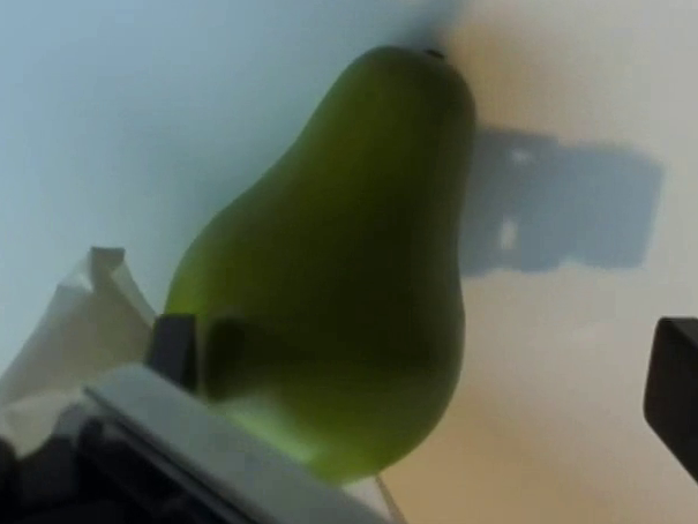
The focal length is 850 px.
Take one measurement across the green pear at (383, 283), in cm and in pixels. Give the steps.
Actual size ≈ 5.4 cm
Edge pixels: (262, 175), (461, 352)
Size in the image = sqrt((461 - 262)^2 + (352 - 175)^2) = 266 px
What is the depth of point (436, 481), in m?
0.255
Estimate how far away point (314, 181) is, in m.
0.169
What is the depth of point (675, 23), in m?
0.194
